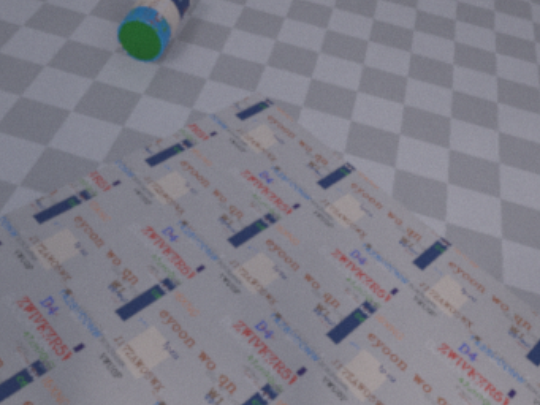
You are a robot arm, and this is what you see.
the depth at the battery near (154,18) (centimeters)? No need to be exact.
32
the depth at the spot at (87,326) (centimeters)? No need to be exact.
22
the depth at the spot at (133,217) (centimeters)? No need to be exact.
26
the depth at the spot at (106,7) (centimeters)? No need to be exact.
36
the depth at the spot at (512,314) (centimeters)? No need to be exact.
26
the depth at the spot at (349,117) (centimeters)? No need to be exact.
33
